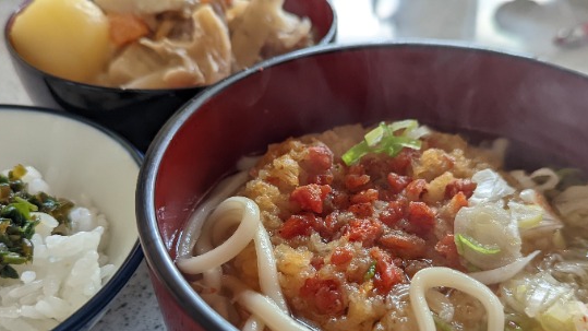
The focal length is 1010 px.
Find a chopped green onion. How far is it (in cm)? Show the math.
Location: (383, 141)
Opposite edges: (342, 157), (417, 126)
Size in pixels = √((417 − 342)² + (157 − 126)²) = 81 px
Actual size ≈ 2.2 cm
Depth = focal length × actual size ÷ size in pixels = 1010 × 2.2 ÷ 81 = 27.4 cm
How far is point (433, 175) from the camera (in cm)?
26.7
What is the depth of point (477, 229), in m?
0.243
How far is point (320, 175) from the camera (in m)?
0.266
